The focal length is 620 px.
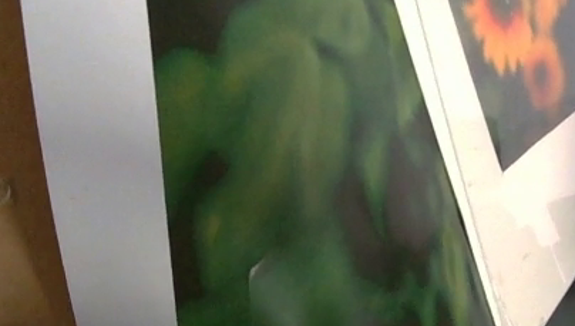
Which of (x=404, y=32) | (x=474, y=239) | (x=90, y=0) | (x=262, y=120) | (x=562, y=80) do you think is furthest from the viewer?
(x=562, y=80)

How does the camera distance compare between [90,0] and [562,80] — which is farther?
[562,80]

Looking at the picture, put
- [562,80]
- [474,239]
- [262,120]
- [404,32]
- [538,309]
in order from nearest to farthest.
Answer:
1. [262,120]
2. [404,32]
3. [474,239]
4. [538,309]
5. [562,80]

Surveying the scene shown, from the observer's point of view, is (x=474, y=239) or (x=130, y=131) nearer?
(x=130, y=131)

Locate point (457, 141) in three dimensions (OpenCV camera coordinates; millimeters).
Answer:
(50, -6, 178)

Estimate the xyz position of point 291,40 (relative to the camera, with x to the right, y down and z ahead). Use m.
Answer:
(0.001, -0.025, 0.126)

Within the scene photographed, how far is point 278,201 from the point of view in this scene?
12.3 cm

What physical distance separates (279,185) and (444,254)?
0.219 ft

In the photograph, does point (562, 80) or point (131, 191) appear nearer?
point (131, 191)

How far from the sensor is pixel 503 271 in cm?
19.6

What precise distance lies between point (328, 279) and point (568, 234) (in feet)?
0.475

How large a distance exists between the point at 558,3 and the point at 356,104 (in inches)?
5.45

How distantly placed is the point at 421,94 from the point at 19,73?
0.102 meters

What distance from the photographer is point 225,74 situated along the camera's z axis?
0.115 meters

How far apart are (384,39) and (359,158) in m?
0.032

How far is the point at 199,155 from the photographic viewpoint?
0.112 m

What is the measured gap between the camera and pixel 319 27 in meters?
0.132

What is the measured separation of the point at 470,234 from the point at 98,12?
12.4 centimetres

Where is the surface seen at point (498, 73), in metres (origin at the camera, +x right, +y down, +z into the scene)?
(0.070, -0.030, 0.199)

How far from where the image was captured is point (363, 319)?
0.140 m

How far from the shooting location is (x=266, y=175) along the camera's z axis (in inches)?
4.75

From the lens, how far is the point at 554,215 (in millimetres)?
225

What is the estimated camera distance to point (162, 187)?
0.352 ft
